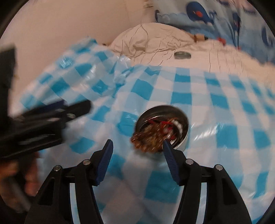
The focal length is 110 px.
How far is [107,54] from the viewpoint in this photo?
40.3cm

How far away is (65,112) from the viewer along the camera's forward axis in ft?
0.284

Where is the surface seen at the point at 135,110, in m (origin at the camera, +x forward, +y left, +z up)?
(0.251, 0.006, 0.011)

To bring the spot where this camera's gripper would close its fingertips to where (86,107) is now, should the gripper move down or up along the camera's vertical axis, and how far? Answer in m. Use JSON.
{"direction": "up", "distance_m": 0.047}

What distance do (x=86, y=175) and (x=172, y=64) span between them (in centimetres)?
49.3

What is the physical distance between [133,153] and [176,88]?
224mm

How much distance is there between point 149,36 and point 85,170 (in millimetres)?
852

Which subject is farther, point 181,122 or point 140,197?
point 181,122

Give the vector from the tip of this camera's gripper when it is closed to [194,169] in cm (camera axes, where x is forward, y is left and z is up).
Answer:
(-6.3, -4.3, -0.5)

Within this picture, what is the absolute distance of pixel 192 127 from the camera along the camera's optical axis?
0.198 m

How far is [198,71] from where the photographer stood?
34.2 centimetres

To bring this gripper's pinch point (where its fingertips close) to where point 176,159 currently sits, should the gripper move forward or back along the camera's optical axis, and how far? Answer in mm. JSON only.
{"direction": "back", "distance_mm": 46}

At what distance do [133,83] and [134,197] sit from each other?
0.266 meters

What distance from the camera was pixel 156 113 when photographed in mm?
212

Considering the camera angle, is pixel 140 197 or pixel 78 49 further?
pixel 78 49

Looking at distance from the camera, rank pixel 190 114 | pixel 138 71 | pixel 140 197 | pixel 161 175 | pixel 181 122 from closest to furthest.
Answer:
pixel 140 197, pixel 161 175, pixel 181 122, pixel 190 114, pixel 138 71

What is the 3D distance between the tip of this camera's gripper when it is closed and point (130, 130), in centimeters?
10.1

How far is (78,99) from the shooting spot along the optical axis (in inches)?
11.87

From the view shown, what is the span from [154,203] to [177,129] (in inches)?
5.30

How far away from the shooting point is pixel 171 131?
0.591ft

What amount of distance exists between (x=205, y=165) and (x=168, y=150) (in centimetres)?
9.7

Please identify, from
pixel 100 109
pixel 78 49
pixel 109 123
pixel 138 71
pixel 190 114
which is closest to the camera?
pixel 190 114

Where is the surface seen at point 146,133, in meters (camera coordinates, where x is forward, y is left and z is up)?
(0.197, -0.015, -0.034)

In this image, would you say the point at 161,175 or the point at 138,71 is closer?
the point at 161,175

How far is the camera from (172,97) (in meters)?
0.271

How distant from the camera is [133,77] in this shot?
307 millimetres

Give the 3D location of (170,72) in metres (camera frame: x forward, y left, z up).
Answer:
(0.360, -0.123, 0.162)
